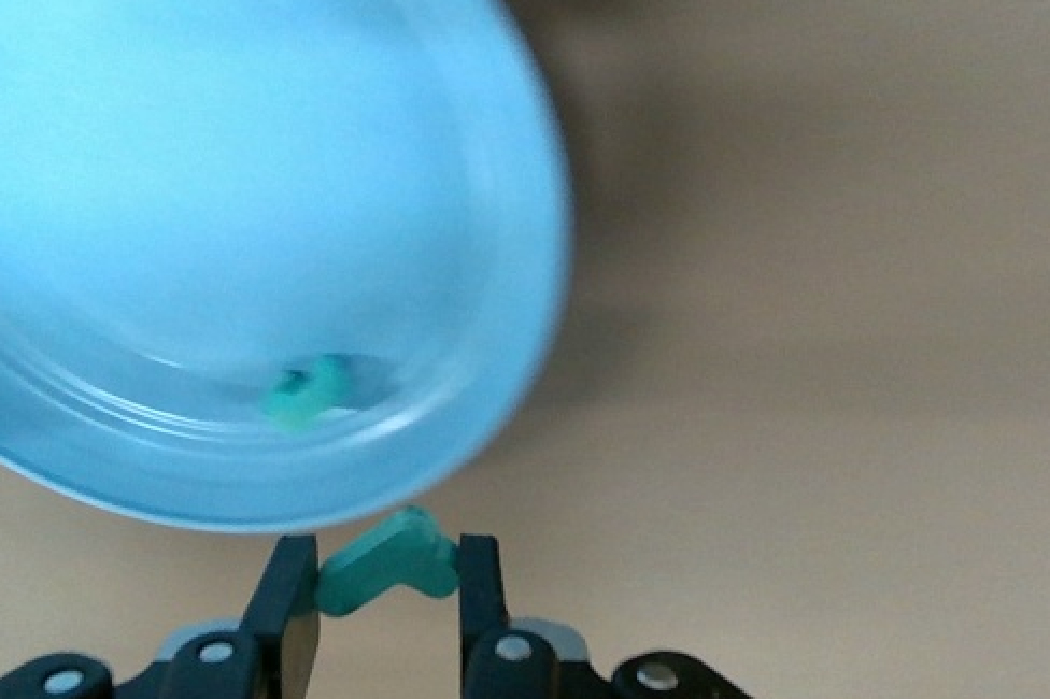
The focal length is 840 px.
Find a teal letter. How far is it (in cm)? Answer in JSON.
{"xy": [390, 564], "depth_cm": 14.6}
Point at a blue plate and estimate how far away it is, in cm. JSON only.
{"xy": [1, 429], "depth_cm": 24.1}
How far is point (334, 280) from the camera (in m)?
0.22
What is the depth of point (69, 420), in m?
0.24
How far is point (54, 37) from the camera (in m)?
0.20
